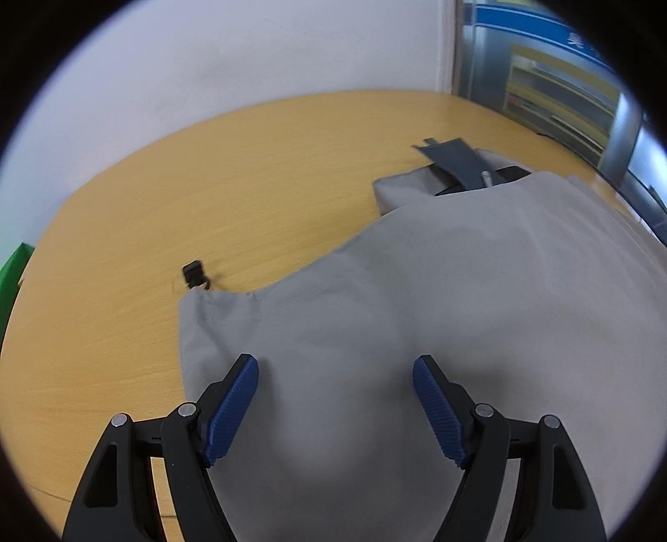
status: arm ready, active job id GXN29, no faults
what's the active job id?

GXN29

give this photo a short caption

grey fabric item on a wooden table

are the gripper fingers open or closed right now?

open, with a gap between them

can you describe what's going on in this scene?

a large piece of grey fabric, with some dark strap-like parts at its far edge, is spread over a light wooden table. two black gripper fingers with blue pads reach in from the bottom of the view. behind the table there's a pale wall, with a metal-framed structure at the upper right.

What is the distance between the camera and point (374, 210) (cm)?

21.1

